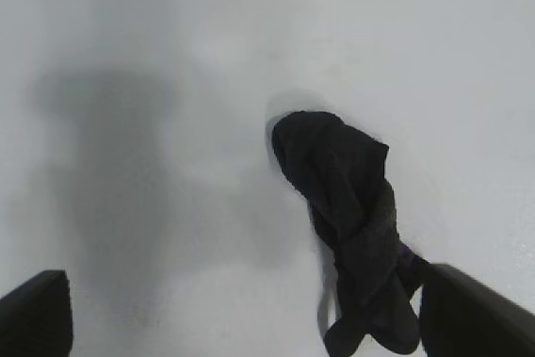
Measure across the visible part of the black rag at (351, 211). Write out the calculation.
True size ≈ 12.8 cm
Edge pixels: (325, 112), (388, 348)
Size in pixels = sqrt((388 - 325)^2 + (348 - 112)^2) = 244 px
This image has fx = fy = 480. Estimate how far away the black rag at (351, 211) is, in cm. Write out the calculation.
Distance from the camera = focal length * true size / size in pixels = 480 * 12.8 / 244 = 25.2 cm
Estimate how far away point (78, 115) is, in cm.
32.4
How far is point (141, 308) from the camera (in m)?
0.303
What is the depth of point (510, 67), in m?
0.272
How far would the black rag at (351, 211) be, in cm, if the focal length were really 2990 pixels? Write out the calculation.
Distance from the camera = focal length * true size / size in pixels = 2990 * 12.8 / 244 = 156.9 cm
